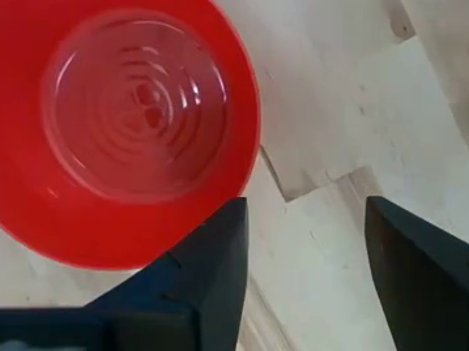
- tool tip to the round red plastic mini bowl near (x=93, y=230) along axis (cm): 6.1
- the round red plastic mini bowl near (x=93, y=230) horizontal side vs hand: left
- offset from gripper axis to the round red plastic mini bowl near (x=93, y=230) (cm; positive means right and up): [-8.9, -4.0]
